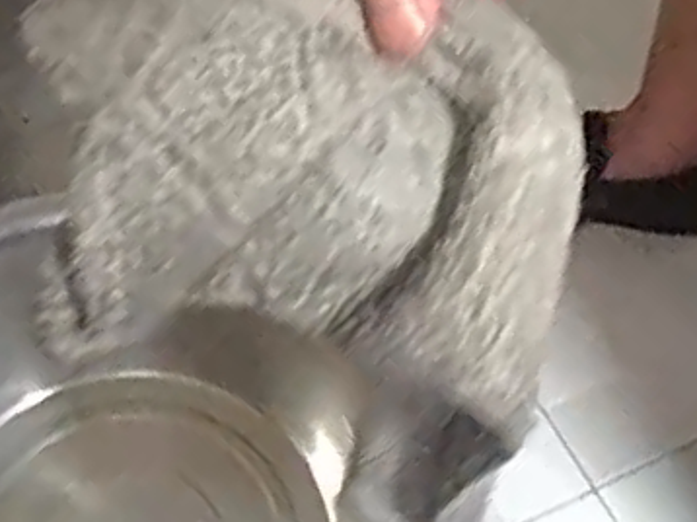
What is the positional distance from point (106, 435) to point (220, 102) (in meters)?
0.657

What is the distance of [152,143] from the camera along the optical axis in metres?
0.254

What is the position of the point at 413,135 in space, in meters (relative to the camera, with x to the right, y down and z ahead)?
(0.017, -0.033, 0.303)

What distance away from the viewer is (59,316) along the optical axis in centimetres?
26.1

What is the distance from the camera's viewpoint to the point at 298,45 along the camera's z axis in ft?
0.923

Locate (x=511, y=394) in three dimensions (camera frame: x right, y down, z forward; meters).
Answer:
(0.043, 0.035, 0.297)

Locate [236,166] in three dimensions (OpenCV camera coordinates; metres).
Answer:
(-0.027, -0.023, 0.269)

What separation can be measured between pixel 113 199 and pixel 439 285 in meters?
0.093

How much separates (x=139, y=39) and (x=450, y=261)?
98 mm

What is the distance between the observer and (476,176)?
30.3 cm

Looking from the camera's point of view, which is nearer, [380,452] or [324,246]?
[324,246]

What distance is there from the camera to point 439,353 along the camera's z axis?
29.5cm

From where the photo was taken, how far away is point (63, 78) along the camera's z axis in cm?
26.6

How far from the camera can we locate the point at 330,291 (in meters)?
0.324

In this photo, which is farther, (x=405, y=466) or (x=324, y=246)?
(x=405, y=466)

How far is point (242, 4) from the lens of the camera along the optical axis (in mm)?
275

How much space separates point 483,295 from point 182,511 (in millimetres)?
610

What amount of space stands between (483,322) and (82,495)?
625 millimetres

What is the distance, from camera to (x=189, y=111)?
25.8 centimetres
